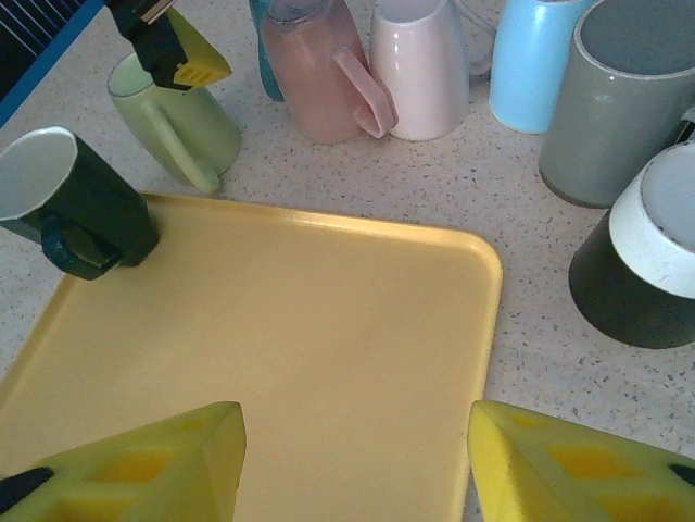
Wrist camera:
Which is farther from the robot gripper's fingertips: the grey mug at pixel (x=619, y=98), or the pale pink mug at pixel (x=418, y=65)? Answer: pale pink mug
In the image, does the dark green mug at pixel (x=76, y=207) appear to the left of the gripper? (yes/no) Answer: yes
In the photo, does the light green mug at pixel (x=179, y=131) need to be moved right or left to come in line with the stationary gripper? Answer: right
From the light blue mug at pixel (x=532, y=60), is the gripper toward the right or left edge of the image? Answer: left
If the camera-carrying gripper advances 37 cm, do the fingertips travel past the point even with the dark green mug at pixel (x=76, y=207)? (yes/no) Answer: yes
